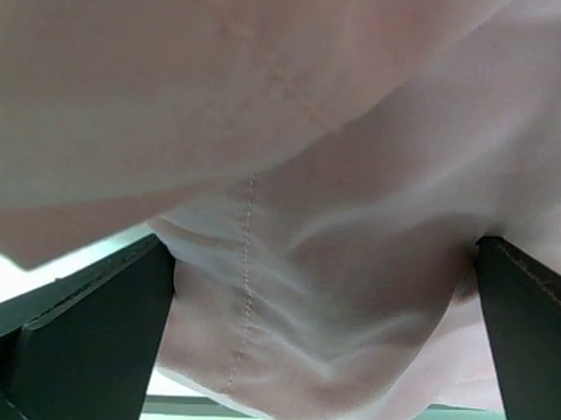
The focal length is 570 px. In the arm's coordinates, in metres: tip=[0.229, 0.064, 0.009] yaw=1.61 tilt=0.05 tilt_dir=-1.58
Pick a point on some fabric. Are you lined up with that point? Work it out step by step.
Fabric: pixel (469, 50)
Where the gripper would land: (323, 247)
Offset right in the image ≈ 0.028 m
Offset up in the image ≈ 0.062 m
Image right, in the arm's axes = (cos(yaw), sin(yaw)) = (cos(1.61), sin(1.61)) = (-0.039, 0.999)
Image up, in the arm's axes = (-sin(yaw), cos(yaw)) = (-0.999, -0.039)
Move = offset right · image right + offset up · image up = 0.028 · (-0.039, 0.999) + 0.062 · (-0.999, -0.039) = (-0.063, 0.026) m
Target = tip + move = (0.229, 0.064) + (-0.063, 0.026) = (0.166, 0.090) m
Distance to move = √((-0.063)² + 0.026²) = 0.068 m
Lined up (within 0.02 m)? 0.068 ≥ 0.02, so no
